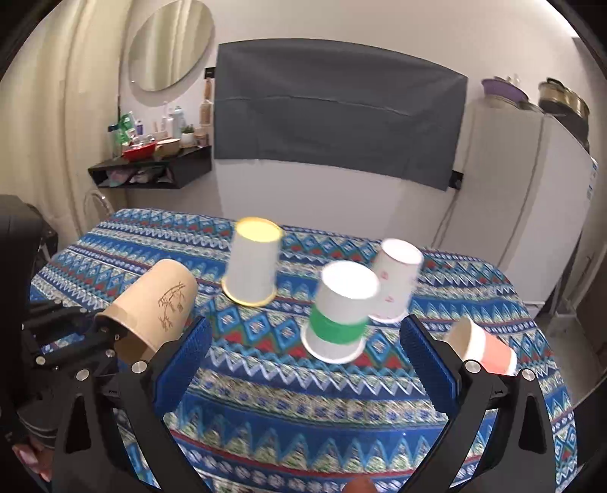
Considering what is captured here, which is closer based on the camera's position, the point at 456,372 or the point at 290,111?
the point at 456,372

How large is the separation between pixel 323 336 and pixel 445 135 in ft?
3.53

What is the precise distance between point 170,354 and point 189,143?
1.15 m

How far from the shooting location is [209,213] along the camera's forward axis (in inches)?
47.28

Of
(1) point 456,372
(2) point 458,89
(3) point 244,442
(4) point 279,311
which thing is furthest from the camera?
(2) point 458,89

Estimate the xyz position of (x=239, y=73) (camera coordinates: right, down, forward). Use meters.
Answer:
(-0.291, -0.816, 0.800)

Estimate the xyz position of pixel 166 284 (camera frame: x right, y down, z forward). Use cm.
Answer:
(-10.7, 2.5, 15.9)

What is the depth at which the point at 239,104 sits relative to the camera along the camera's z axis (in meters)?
0.88

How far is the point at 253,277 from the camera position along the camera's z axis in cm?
26.6

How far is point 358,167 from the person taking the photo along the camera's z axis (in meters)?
0.97

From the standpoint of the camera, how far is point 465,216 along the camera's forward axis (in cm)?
88.1

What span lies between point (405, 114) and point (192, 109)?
1.00 metres

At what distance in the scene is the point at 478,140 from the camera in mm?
749

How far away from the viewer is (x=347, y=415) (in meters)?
0.18

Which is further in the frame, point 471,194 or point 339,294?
point 471,194

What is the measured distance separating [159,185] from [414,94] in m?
1.20

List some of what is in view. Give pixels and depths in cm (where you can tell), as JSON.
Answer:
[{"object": "patterned blue tablecloth", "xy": [288, 409], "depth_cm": 18.1}, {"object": "orange-banded cup", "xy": [482, 348], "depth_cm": 17.4}, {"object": "green band", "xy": [338, 327]}]

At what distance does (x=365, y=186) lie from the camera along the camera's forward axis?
1019 millimetres
